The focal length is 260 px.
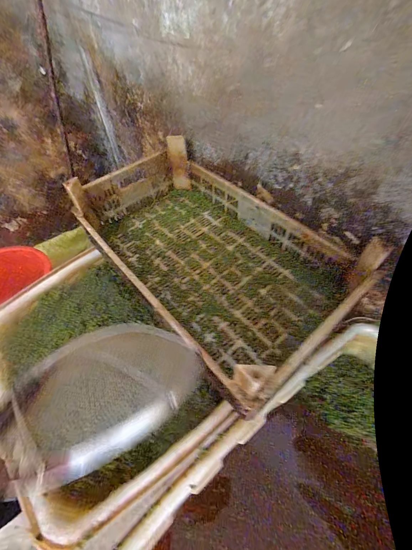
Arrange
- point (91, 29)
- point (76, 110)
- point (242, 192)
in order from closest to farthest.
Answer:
point (242, 192), point (91, 29), point (76, 110)

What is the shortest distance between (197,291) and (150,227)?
0.282 meters

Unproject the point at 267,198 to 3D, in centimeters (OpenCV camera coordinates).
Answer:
(16.0, -20.0, 68.6)

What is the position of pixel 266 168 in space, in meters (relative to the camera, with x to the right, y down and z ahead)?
(0.148, -0.262, 0.648)

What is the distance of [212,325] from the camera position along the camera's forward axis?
24.02 inches

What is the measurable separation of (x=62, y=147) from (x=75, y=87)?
0.880 ft

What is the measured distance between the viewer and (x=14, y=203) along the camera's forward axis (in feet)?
3.933

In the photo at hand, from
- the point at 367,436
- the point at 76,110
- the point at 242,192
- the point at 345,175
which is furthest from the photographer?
the point at 76,110

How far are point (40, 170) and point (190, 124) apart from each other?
79.4cm

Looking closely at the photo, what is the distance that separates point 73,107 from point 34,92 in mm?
241

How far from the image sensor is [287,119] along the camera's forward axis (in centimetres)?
55.6

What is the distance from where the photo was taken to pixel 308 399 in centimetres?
66.0

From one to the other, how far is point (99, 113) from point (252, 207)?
3.073ft

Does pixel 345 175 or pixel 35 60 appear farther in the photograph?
pixel 35 60

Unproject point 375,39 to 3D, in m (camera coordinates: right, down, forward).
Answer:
(0.241, -0.334, 0.375)

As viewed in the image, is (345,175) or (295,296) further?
(295,296)

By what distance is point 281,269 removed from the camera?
695 mm

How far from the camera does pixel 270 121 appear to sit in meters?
0.592

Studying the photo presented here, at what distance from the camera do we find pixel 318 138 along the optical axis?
0.525m

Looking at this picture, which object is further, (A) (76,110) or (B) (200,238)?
(A) (76,110)

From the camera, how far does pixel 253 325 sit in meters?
0.607

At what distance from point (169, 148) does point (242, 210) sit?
1.018 ft

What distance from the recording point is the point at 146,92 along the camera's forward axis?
2.819ft
